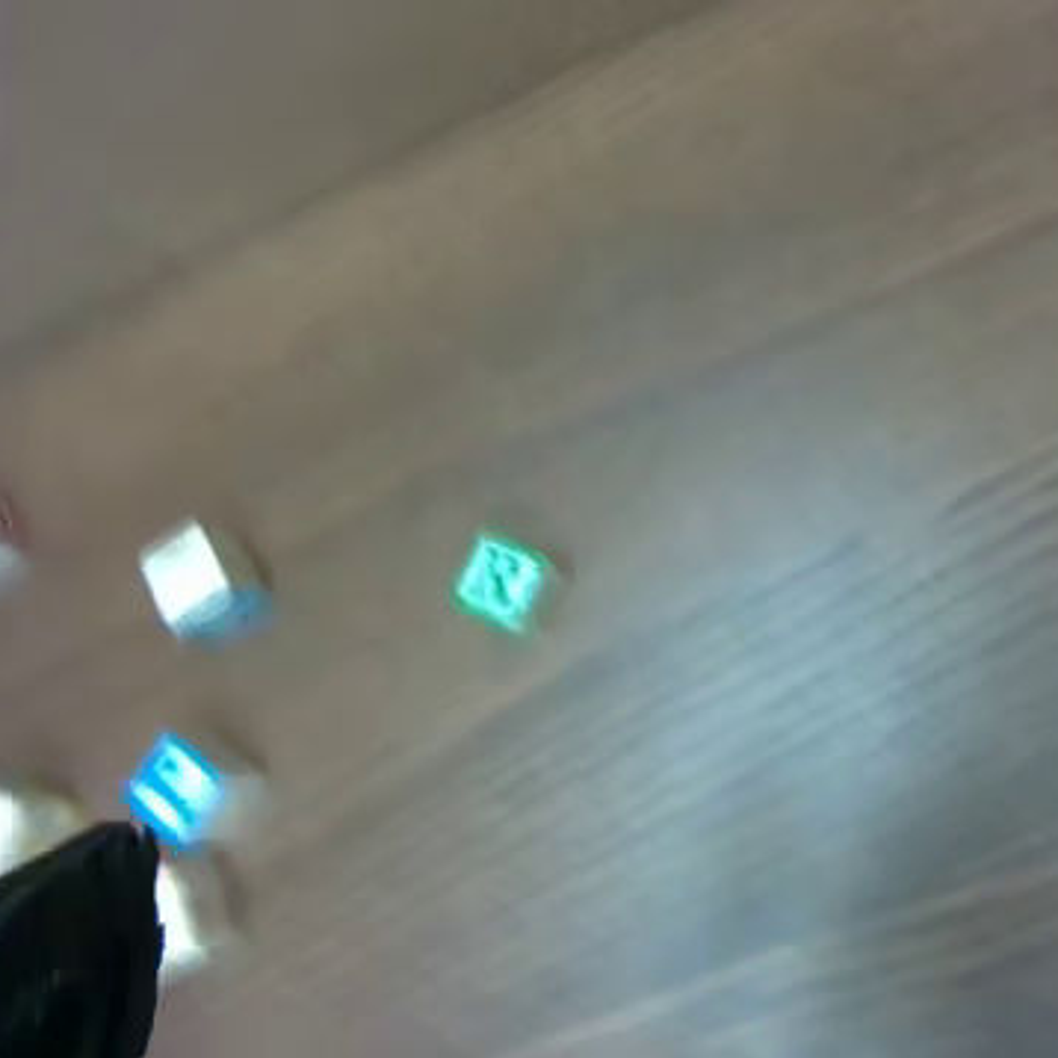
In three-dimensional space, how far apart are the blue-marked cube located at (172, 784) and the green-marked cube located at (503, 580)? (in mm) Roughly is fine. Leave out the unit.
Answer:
143
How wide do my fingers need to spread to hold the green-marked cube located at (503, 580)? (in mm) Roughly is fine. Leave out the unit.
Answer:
32
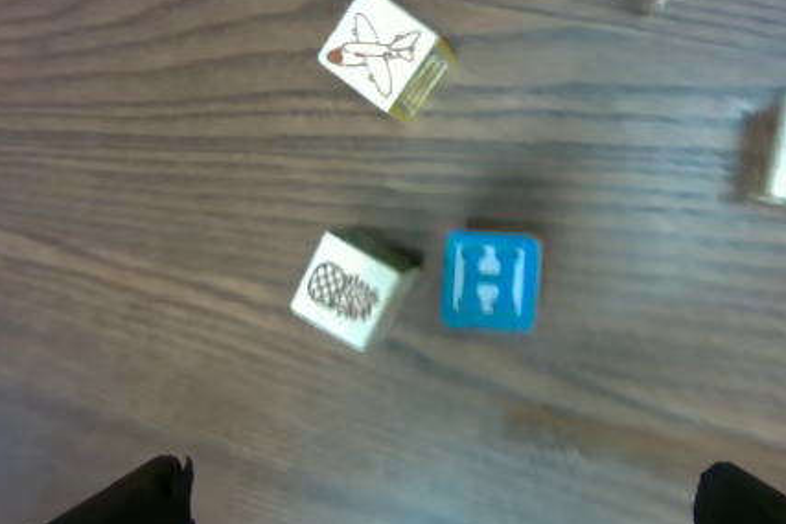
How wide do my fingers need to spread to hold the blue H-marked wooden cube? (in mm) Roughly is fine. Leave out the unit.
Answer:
31
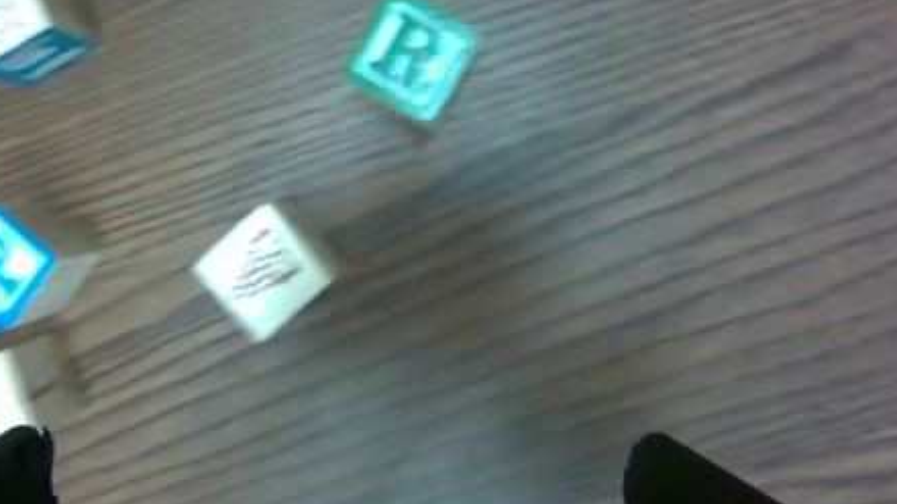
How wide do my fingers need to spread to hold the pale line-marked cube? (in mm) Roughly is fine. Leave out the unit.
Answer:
34
